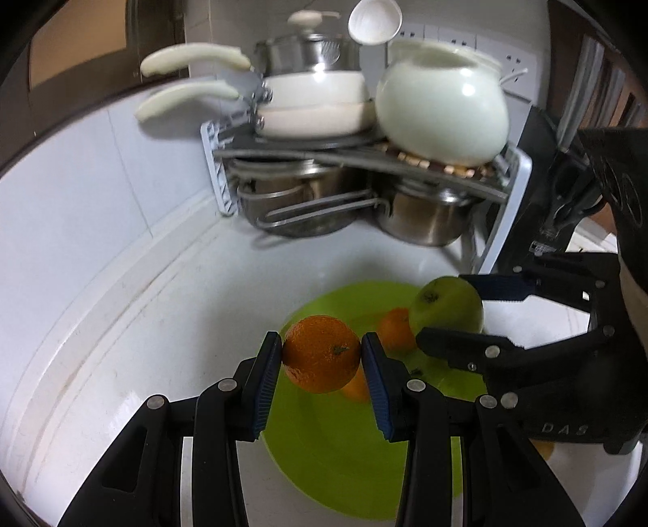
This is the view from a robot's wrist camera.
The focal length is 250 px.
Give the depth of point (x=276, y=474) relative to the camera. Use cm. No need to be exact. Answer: 15 cm
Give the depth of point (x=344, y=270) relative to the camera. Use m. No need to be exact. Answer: 0.30 m
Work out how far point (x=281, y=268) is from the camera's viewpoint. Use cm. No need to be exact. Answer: 31 cm
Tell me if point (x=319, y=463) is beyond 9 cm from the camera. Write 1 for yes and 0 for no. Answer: 1
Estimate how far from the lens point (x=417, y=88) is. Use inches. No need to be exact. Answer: 7 in
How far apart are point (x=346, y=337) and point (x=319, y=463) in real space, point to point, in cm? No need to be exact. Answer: 11 cm
